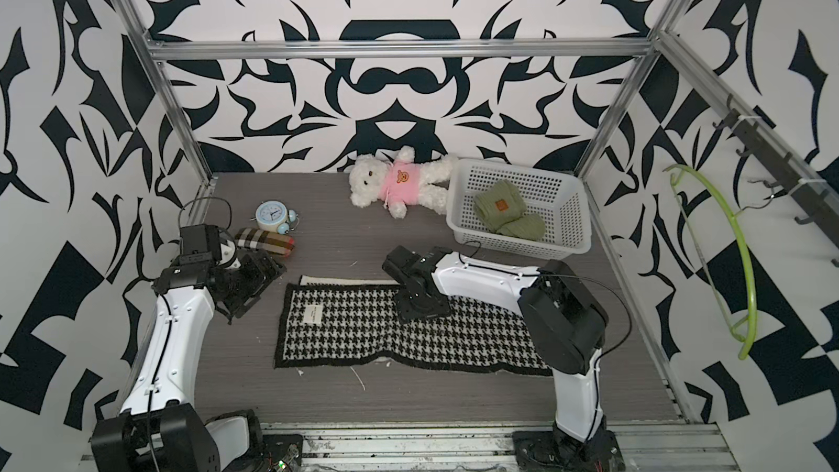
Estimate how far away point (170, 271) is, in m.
0.576
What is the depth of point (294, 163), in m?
1.232
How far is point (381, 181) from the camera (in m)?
1.089
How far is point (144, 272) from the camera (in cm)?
95.3
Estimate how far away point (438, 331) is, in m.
0.902
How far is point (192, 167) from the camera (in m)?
1.196
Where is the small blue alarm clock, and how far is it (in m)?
(269, 215), 1.065 m
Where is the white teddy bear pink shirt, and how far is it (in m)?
(401, 182), 1.093 m
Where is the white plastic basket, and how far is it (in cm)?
(538, 211), 112.6 cm
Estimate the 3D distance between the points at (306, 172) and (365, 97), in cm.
31.4
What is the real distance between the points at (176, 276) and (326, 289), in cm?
43.9
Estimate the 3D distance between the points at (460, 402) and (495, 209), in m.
0.473
